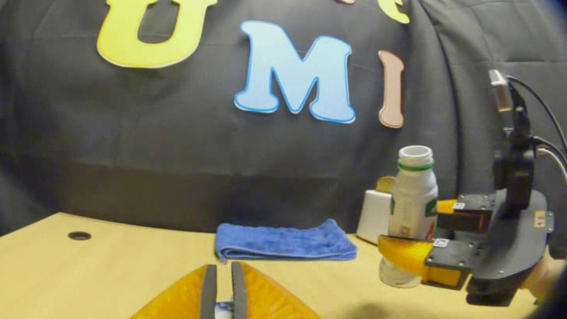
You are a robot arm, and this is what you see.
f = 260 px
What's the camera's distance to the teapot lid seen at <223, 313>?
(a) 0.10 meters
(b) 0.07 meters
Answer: (b)
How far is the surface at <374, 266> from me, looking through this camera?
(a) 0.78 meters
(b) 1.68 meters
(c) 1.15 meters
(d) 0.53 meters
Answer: (d)
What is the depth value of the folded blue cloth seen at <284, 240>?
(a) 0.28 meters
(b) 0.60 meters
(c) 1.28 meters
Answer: (b)
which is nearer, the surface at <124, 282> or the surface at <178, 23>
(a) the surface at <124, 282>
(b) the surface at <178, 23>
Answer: (a)
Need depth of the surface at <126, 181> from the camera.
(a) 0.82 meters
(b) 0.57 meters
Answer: (b)
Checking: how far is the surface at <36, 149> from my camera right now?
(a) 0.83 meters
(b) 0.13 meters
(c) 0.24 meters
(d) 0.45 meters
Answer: (d)
